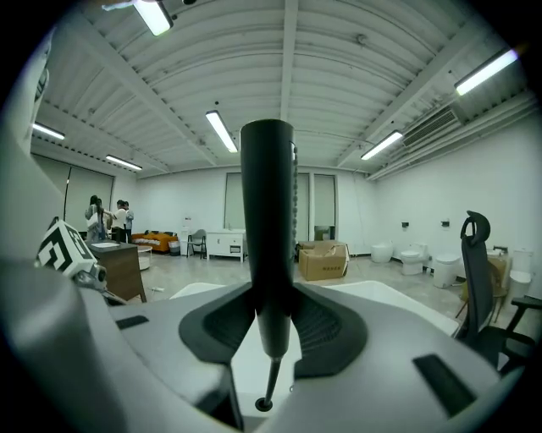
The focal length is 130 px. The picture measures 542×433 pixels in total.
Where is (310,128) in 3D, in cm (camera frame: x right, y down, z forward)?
(68.9, -180.3, 214.4)

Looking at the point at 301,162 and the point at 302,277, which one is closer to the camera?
the point at 302,277

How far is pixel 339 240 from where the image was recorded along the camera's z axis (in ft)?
11.466

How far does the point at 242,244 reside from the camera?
3.097 meters

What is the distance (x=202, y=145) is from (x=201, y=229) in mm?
2318

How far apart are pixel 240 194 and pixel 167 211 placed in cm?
260.1

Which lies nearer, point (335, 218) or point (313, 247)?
point (313, 247)

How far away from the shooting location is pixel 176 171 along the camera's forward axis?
11.234ft

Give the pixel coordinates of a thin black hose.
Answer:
(272,376)

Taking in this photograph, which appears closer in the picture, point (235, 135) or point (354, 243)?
point (235, 135)

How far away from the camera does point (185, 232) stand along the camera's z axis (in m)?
3.211

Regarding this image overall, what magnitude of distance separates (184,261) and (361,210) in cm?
514.6

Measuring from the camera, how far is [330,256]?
82.95 inches

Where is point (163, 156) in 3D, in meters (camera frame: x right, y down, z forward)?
(-3.203, -1.833, 2.735)

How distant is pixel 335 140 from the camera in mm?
2439

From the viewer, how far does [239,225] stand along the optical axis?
3.625 m

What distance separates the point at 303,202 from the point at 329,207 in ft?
2.608

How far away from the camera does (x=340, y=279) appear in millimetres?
2081
